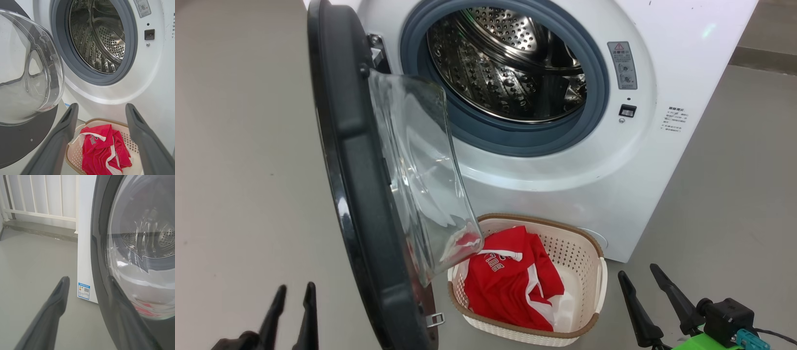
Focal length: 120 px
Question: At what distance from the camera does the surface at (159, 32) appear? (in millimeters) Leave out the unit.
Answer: 274

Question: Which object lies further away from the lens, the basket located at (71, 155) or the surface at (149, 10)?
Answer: basket located at (71, 155)

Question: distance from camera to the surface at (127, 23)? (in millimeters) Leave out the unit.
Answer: 312

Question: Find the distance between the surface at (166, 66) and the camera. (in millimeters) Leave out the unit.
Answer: 285

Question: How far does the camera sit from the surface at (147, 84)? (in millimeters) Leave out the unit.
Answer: 348

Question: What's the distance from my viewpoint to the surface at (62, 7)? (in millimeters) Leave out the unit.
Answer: 463

